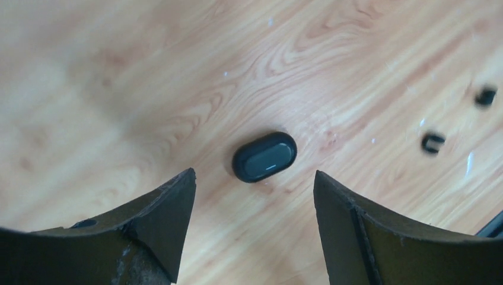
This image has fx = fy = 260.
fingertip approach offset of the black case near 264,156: 6.6 centimetres
